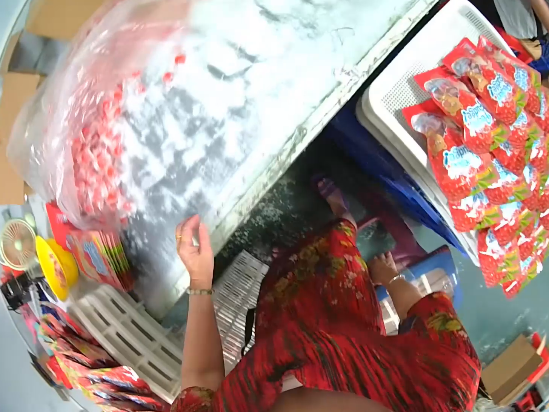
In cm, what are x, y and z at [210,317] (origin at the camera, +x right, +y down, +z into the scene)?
(-10.3, 18.2, 34.1)

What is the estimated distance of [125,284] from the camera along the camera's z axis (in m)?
0.450

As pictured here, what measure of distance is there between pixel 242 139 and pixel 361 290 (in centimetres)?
39.2

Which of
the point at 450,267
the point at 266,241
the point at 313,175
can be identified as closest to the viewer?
the point at 450,267

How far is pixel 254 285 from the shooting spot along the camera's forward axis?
93.6 cm

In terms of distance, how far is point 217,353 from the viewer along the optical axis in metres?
0.321

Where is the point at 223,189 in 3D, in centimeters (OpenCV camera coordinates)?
(-8.8, -2.9, 40.1)

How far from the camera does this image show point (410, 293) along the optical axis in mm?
351

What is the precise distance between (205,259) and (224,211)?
9.2 centimetres

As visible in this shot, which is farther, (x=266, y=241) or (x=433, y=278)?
(x=266, y=241)

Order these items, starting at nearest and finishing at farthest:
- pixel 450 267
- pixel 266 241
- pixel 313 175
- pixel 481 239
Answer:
pixel 481 239 → pixel 450 267 → pixel 313 175 → pixel 266 241

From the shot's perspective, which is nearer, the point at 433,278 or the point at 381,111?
the point at 381,111

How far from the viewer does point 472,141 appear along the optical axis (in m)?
0.315

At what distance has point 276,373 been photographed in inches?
7.73

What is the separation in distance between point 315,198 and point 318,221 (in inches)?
4.10

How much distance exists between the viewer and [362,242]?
1009mm

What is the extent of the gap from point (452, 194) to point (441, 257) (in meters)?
0.276

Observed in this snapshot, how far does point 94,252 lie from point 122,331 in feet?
0.639

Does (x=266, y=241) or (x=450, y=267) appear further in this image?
(x=266, y=241)

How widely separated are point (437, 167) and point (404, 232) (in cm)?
39.7

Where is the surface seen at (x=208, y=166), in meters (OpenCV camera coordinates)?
(-0.115, -0.069, 0.396)

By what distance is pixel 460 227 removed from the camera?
0.336 m

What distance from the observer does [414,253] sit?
60.7 cm
